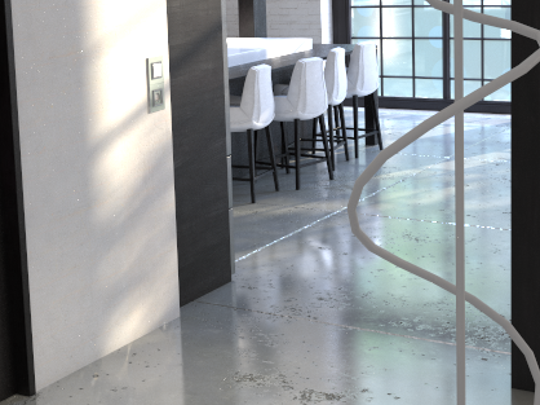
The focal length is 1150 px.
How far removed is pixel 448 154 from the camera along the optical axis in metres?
9.54

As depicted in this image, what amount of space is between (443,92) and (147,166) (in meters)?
6.98

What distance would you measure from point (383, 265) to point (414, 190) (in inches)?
75.0

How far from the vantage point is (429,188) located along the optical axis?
8.34 metres

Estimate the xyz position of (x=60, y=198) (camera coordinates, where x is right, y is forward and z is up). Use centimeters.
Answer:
(-88, 479, 2)

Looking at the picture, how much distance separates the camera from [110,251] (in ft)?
16.8

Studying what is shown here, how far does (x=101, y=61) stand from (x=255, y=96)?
3.01 m

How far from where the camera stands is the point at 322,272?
6.36 meters

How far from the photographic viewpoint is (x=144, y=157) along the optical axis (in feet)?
17.3

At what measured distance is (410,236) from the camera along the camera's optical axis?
706 cm

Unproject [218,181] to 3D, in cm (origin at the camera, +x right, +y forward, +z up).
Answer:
(-27, 603, 11)

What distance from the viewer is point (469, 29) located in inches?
455

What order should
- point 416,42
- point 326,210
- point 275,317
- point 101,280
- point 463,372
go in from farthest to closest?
point 416,42 → point 326,210 → point 275,317 → point 101,280 → point 463,372

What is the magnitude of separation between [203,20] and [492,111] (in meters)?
6.35

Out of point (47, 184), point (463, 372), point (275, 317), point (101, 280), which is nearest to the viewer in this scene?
point (463, 372)

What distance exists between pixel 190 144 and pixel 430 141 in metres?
4.74

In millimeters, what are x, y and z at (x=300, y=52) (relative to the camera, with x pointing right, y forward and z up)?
(251, 9478, 1243)

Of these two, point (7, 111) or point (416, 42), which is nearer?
point (7, 111)

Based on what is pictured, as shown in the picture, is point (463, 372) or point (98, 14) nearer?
point (463, 372)

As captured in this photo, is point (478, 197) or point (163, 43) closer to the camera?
point (163, 43)

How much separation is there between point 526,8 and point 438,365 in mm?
1571

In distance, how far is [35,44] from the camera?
455cm

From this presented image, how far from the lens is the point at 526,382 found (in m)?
4.70
